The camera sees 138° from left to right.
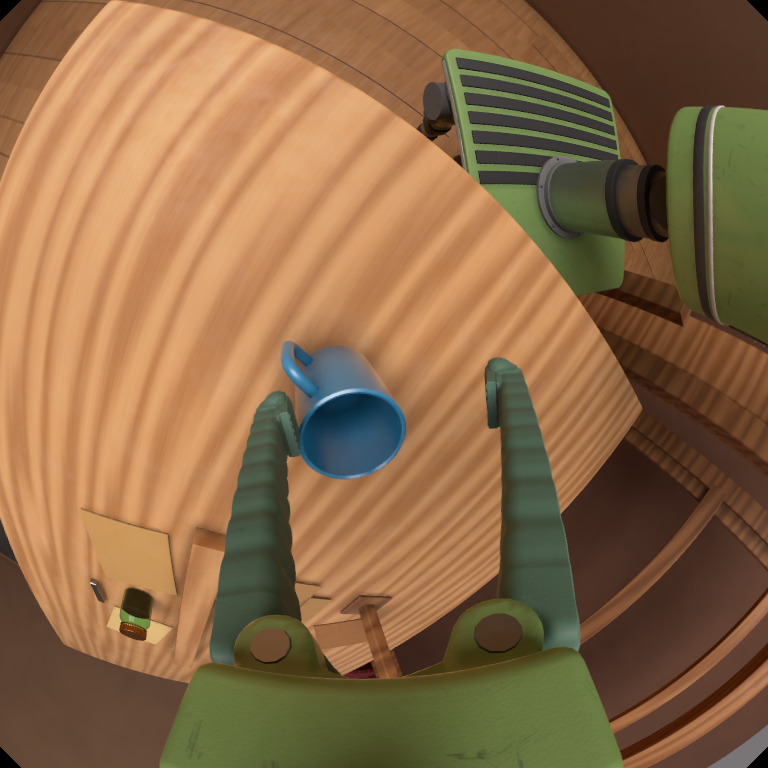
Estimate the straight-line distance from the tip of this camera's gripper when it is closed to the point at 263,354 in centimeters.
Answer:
15.1

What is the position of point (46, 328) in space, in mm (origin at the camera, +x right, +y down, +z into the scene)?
(-377, -62, 207)

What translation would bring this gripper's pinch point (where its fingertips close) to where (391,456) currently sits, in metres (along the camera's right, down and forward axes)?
(0.003, 0.051, 0.039)

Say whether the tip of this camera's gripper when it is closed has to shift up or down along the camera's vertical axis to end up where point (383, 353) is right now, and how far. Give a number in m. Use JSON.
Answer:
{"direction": "up", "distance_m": 0.045}

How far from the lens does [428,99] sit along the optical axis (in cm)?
48.3

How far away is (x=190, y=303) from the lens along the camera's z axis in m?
0.26

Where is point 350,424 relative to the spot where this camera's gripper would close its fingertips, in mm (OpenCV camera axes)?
(-40, 32, 104)

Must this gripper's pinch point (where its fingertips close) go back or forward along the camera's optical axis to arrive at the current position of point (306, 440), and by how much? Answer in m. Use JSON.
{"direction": "forward", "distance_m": 0.038}

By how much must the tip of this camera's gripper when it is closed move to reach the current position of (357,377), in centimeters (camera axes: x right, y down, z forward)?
(-2.5, -1.7, 1.9)

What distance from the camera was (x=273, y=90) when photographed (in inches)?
7.49

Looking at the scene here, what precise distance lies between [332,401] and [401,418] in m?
0.11

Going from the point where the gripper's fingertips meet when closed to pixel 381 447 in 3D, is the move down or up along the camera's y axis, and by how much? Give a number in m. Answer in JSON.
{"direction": "down", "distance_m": 0.047}

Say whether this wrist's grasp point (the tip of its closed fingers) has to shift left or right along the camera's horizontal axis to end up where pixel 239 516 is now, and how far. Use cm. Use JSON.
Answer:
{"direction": "left", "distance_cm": 5.5}

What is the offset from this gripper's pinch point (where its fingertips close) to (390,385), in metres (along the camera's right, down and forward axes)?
(0.004, -0.010, 0.131)

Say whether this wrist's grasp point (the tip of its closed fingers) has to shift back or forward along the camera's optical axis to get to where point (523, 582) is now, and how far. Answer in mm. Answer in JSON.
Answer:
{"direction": "back", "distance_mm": 176}

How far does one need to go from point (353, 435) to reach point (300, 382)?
108mm

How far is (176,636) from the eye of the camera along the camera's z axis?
49.5 cm

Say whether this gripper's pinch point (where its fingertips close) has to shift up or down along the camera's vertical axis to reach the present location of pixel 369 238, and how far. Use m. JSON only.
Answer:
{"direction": "up", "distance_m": 0.152}

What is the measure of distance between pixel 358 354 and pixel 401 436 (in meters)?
0.10

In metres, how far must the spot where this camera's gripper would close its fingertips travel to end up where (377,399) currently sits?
0.09
